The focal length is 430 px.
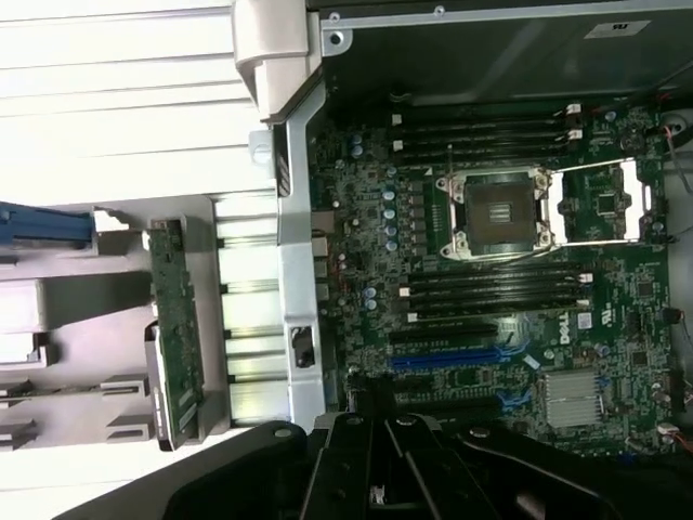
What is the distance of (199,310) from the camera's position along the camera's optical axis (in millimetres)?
367

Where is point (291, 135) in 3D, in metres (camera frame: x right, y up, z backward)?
(-0.027, 0.066, -0.217)

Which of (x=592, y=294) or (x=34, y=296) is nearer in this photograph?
(x=34, y=296)

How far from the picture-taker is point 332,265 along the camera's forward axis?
0.346 m

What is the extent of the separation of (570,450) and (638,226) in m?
0.196

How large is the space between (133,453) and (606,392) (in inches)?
16.30

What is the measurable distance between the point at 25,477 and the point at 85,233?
23.7 centimetres

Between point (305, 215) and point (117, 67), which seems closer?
point (305, 215)

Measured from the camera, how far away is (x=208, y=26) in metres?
0.364

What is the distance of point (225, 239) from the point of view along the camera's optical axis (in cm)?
37.0

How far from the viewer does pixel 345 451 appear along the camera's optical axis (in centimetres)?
9.2

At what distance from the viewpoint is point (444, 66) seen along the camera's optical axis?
0.274 meters

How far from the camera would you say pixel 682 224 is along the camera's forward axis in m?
0.361

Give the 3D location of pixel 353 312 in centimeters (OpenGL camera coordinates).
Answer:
(0.7, -3.9, -35.4)

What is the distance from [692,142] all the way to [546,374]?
9.60 inches

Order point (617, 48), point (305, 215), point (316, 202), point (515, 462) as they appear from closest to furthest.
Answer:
1. point (515, 462)
2. point (305, 215)
3. point (617, 48)
4. point (316, 202)

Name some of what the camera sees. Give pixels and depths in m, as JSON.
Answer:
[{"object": "socket", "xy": [494, 211], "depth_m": 0.352}, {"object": "gpu", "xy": [173, 324], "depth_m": 0.306}]

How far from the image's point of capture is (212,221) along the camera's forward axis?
36.4 cm
